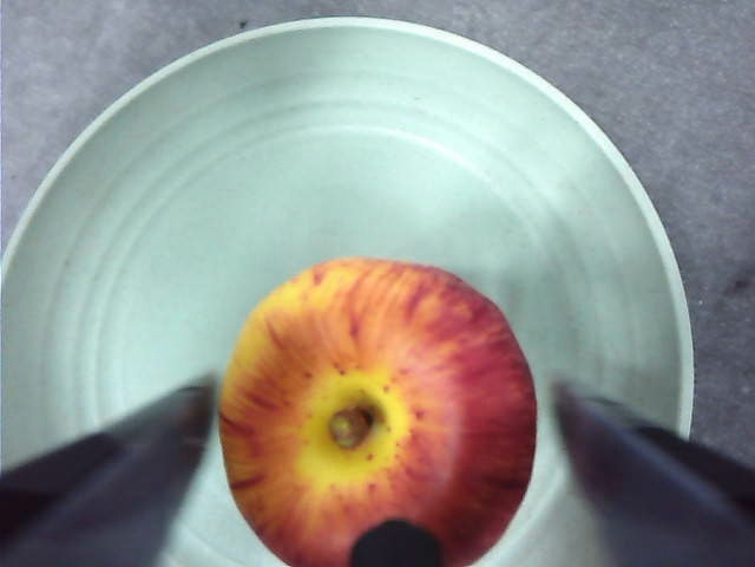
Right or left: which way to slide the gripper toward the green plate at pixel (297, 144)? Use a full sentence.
From the hand's current position, the green plate at pixel (297, 144) is to the left.
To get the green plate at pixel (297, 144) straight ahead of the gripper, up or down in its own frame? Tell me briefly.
The gripper should go up.
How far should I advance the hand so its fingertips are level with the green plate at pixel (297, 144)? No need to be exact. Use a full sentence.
Depth-wise, along the approach, the green plate at pixel (297, 144) lies in front of the fingers by 8 centimetres.
